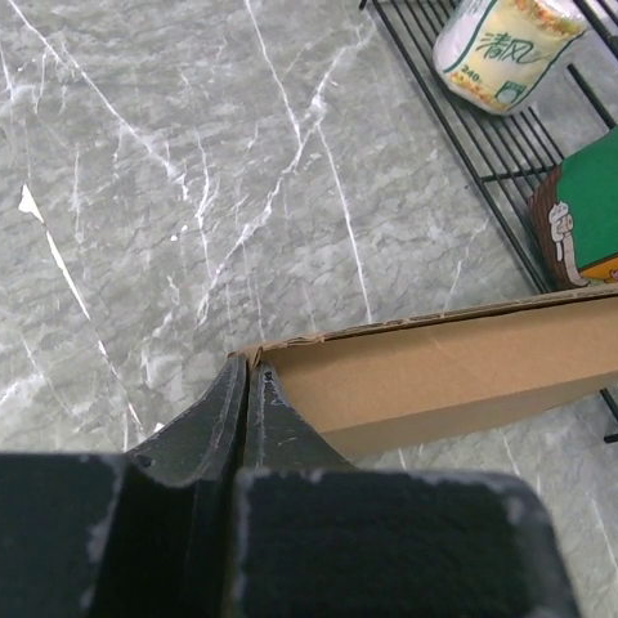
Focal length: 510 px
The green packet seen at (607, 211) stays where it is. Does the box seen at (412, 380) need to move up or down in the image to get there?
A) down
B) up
B
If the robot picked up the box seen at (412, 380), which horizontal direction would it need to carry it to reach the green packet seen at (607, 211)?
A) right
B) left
A
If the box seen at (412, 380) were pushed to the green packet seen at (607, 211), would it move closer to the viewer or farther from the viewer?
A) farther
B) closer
A
